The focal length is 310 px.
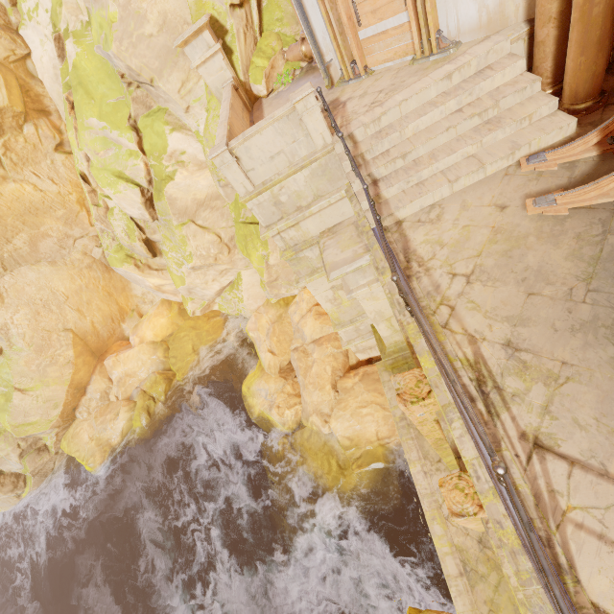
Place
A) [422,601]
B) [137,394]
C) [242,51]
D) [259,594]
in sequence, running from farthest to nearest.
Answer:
[137,394]
[259,594]
[242,51]
[422,601]

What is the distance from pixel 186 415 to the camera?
18.2m

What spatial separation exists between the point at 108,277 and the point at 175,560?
15355 millimetres

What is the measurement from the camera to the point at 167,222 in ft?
47.1

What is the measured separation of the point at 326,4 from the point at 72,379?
2118cm

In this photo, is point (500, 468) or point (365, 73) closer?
point (500, 468)

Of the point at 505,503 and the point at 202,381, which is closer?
the point at 505,503

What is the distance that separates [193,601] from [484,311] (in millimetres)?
15983

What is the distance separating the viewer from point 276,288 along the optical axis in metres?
15.5

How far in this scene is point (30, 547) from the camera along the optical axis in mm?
18328

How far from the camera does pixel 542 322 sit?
12.4ft

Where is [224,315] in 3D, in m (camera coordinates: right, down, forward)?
(-5.52, 0.54, 20.42)

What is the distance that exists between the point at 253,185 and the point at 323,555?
12.3 m

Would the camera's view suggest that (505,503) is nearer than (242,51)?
Yes

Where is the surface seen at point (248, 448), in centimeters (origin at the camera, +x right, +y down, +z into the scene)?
(-284, 692, 1502)

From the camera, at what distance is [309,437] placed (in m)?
12.7

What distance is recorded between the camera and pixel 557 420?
3195 millimetres

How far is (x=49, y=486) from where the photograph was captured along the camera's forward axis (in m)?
20.6

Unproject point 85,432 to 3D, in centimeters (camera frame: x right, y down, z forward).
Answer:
(-1326, 751, 1841)

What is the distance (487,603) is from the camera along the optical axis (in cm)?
644

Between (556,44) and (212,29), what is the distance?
33.4 ft

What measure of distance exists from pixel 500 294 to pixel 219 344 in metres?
17.1

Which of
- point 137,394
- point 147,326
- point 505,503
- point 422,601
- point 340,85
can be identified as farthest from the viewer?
point 147,326
